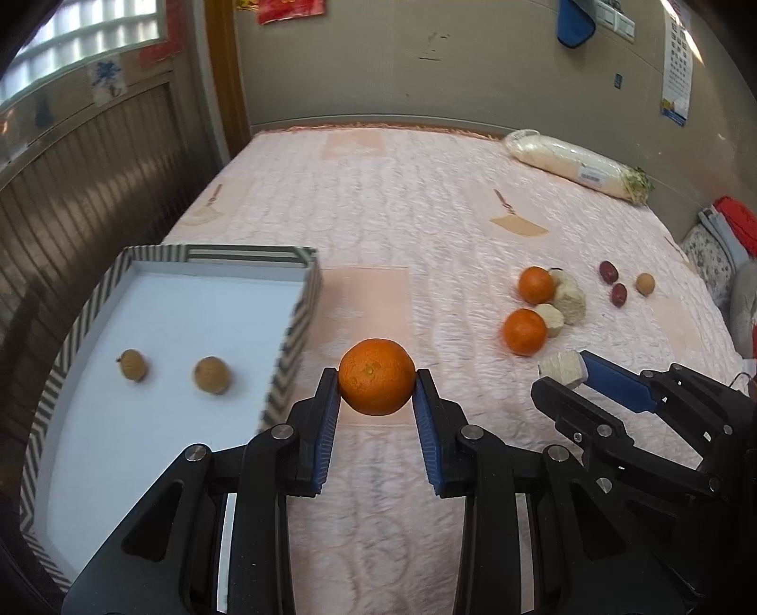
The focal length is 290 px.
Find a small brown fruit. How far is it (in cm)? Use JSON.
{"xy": [211, 372], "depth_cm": 15.9}
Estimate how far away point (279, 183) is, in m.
0.352
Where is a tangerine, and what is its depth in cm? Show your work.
Position in the image: (377, 372)
Endpoints: (338, 377), (415, 377)
Apparent span = 415 - 338 = 77 px
Actual span ~ 3.1 cm
Distance from the camera = focal length * actual span / apparent span = 290 * 3.1 / 77 = 11.7 cm
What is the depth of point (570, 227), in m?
0.309
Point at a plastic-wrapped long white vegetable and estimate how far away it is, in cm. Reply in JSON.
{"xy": [574, 163], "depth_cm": 36.8}
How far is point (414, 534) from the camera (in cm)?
12.4
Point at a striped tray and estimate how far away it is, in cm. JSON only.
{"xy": [272, 263], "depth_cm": 22.0}
